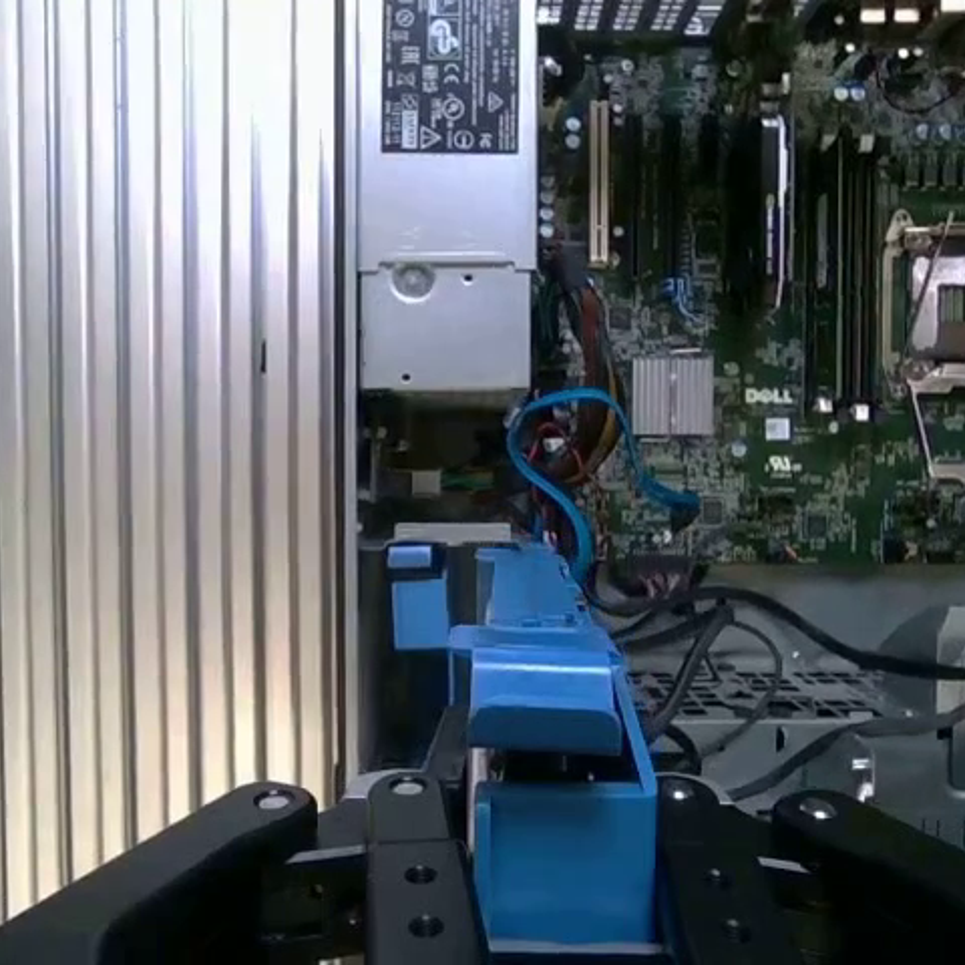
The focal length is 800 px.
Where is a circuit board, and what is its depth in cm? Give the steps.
Position in the image: (805, 473)
Edges: (816, 44), (831, 561)
Span in the image = sqrt((831 - 816)^2 + (561 - 44)^2) = 517 px
True span ≈ 28.0 cm
Distance from the camera = focal length * true span / span in the image = 800 * 28.0 / 517 = 43.3 cm
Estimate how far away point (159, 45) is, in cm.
45.4
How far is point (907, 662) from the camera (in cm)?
37.5
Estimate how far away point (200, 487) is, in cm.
46.1
